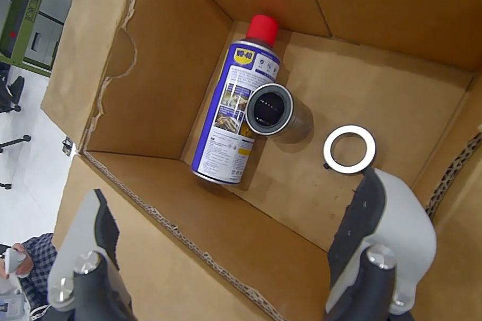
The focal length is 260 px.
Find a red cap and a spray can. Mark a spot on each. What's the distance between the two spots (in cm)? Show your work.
Red cap: pixel (264, 28), depth ≈ 27.9 cm
Spray can: pixel (249, 65), depth ≈ 26.8 cm
Gap across the image ≈ 5.1 cm
Depth gap = 27.9 - 26.8 = 1.1 cm
Distance = √(gap across the image² + depth gap²) = √(5.1² + 1.1²) = 5.2 cm
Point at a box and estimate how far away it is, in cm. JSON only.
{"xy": [444, 36], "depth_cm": 18.4}
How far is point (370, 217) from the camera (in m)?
0.083
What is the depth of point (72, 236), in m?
0.090
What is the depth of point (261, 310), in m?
0.163
